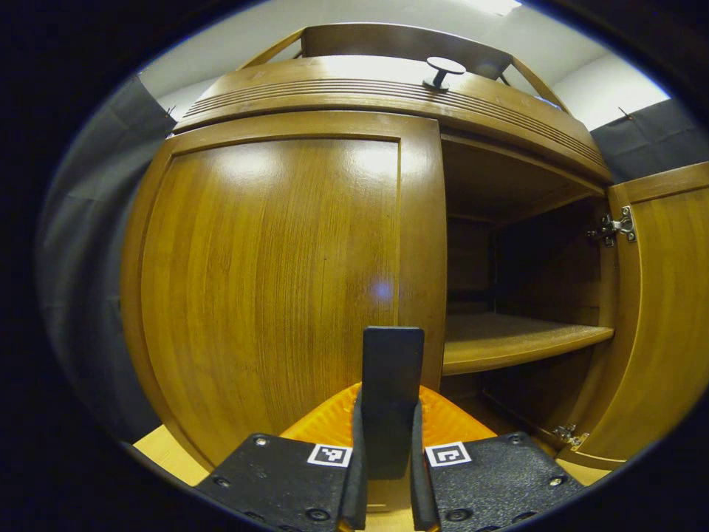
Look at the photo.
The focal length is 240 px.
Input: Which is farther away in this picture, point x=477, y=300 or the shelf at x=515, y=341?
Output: point x=477, y=300
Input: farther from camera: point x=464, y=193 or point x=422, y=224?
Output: point x=464, y=193
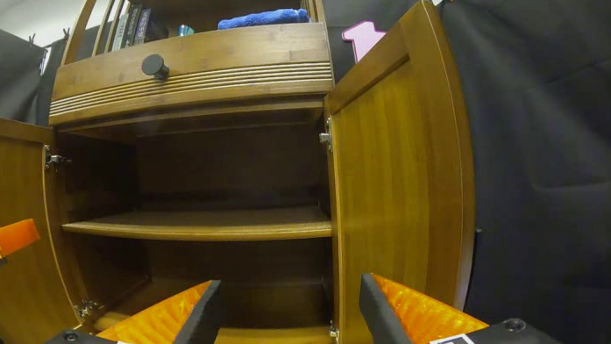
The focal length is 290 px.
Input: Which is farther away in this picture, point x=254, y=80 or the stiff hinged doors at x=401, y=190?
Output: point x=254, y=80
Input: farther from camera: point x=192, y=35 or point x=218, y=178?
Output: point x=218, y=178
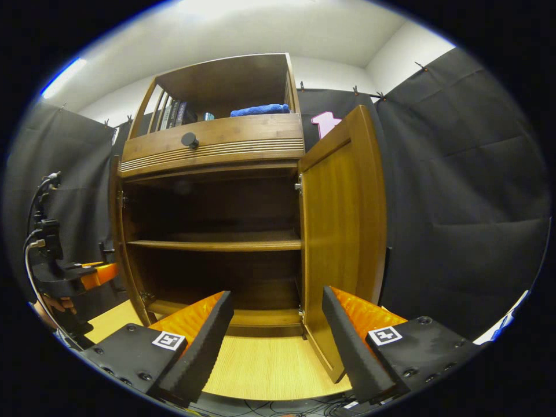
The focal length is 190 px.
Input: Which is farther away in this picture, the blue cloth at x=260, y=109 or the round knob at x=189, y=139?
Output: blue cloth
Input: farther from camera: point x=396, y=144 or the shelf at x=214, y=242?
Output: point x=396, y=144
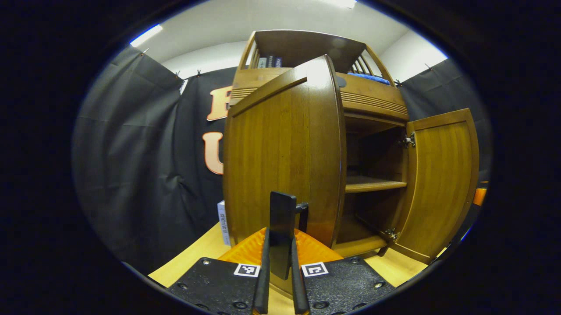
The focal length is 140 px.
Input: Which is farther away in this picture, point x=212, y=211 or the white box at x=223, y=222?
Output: point x=212, y=211
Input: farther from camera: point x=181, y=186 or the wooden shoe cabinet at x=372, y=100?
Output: point x=181, y=186
